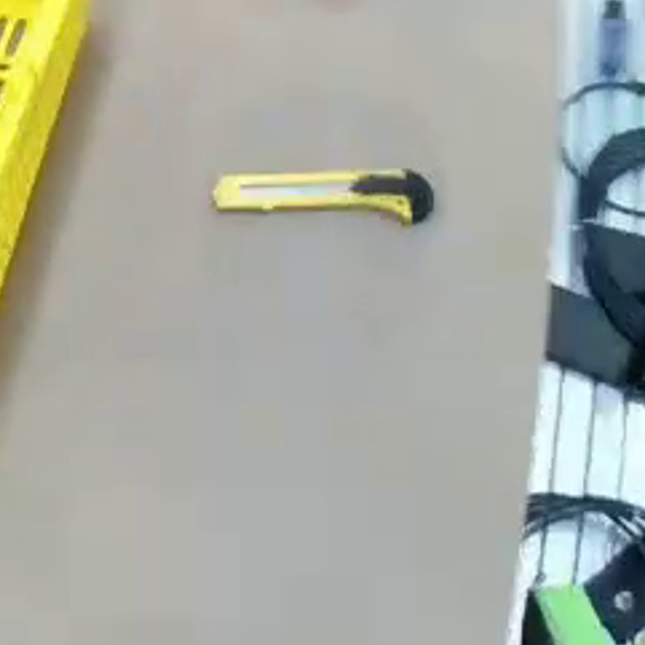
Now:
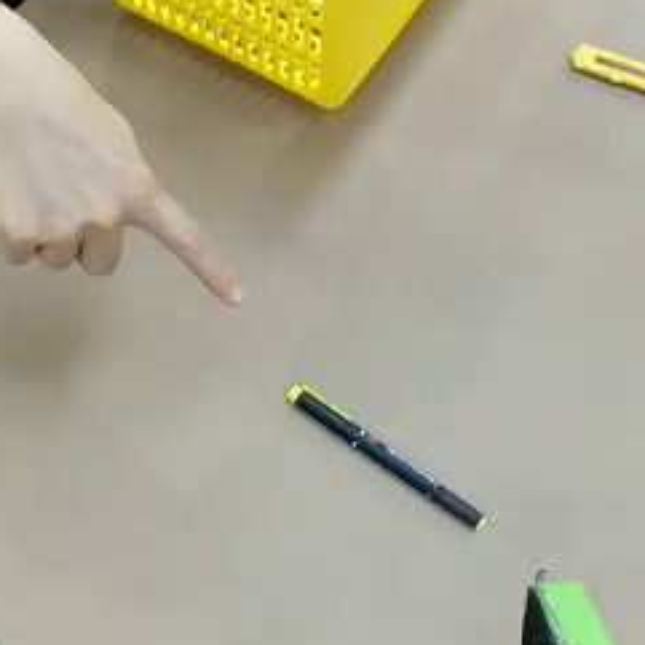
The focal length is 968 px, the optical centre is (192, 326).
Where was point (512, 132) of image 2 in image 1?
[169, 319]
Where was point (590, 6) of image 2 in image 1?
[224, 112]
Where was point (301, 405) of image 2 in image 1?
out of view
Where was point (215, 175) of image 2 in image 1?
out of view
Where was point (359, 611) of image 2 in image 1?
out of view
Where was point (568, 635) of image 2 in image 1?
on the gripper
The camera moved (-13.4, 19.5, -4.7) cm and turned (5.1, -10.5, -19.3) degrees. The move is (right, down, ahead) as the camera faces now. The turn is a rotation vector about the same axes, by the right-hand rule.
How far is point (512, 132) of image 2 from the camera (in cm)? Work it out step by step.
In image 1: (169, 319)
Lens distortion: too large to triangulate
Depth ~ 63.4 cm
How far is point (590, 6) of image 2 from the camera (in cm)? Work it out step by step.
In image 1: (224, 112)
Lens distortion: too large to triangulate
Depth ~ 68.4 cm
